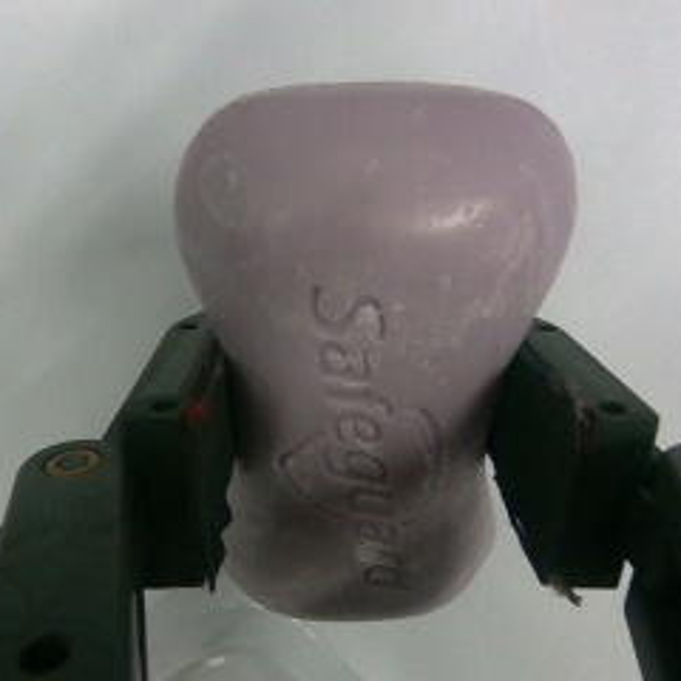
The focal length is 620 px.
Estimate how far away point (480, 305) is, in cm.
7.4
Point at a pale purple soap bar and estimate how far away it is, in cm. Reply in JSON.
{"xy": [375, 202], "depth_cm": 6.9}
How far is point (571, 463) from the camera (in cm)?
7.3
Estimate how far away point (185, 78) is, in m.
0.141
